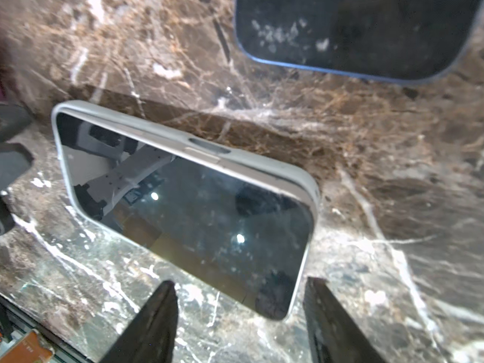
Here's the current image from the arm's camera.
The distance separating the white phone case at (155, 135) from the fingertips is 0.07 meters.
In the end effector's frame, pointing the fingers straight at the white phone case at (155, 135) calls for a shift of 0.04 meters to the left and 0.04 meters up.
